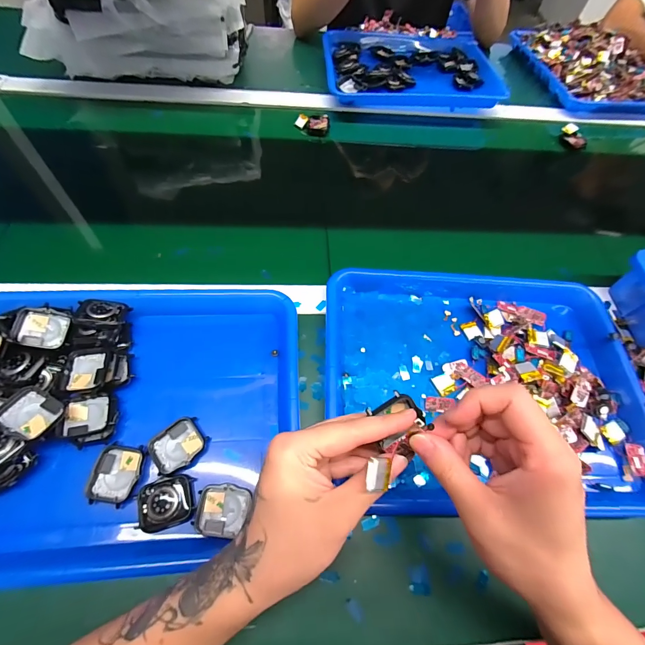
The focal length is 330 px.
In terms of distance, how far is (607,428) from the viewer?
343 mm

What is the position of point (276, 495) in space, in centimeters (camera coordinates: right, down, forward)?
(-2.7, 10.1, 19.3)

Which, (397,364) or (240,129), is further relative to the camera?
(240,129)

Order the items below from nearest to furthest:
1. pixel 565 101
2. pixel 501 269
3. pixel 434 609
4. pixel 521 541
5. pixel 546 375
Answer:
pixel 521 541 → pixel 434 609 → pixel 546 375 → pixel 565 101 → pixel 501 269

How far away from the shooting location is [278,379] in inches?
13.43

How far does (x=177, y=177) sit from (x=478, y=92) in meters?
0.602

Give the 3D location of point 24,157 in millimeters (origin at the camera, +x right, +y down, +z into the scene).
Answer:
(-588, -326, 652)

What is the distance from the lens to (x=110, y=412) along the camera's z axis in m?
0.299

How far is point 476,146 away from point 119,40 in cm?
63.9

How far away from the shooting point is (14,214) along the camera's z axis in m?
0.687

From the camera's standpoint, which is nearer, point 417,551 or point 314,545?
point 314,545

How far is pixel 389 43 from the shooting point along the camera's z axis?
2.239ft

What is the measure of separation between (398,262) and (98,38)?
2.639ft

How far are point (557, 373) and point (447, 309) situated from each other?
129 millimetres

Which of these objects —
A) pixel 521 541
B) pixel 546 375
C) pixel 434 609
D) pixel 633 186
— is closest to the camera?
pixel 521 541

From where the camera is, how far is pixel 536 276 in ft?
2.387

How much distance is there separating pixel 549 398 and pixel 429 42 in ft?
2.511

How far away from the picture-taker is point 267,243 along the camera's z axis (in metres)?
1.162

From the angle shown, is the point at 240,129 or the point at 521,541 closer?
the point at 521,541

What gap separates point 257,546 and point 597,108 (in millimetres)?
914

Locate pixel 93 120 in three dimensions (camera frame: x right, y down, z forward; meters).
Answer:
(-0.437, -0.386, 0.632)

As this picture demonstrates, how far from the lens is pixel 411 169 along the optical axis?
2.637ft

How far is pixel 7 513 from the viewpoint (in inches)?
10.78
